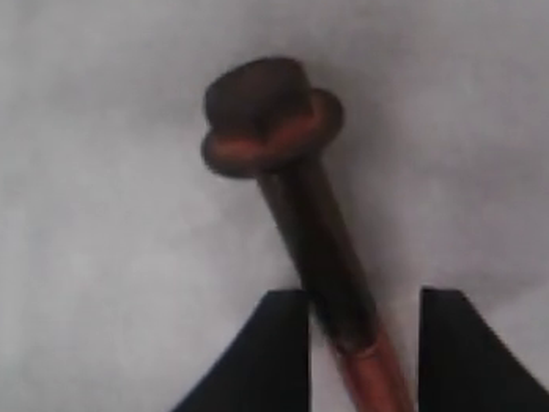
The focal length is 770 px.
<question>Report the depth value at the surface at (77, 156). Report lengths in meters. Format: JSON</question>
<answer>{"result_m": 0.119}</answer>
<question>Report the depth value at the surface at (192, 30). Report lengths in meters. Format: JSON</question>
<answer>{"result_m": 0.110}</answer>
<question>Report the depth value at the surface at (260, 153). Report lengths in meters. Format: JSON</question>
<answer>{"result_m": 0.102}</answer>
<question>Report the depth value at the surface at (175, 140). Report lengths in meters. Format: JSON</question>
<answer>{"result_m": 0.118}</answer>
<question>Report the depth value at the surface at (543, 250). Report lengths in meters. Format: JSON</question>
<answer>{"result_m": 0.128}</answer>
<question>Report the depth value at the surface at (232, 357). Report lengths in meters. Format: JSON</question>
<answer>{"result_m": 0.096}</answer>
